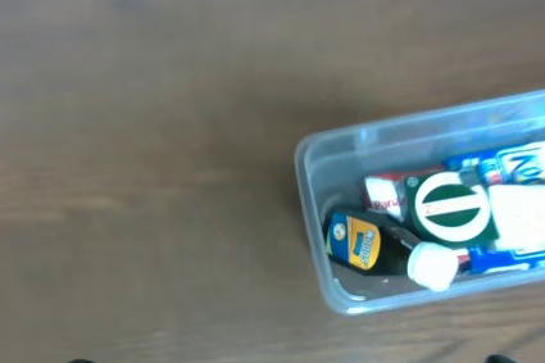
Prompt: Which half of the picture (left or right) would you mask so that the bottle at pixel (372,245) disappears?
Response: right

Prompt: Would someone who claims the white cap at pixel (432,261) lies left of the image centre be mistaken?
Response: yes

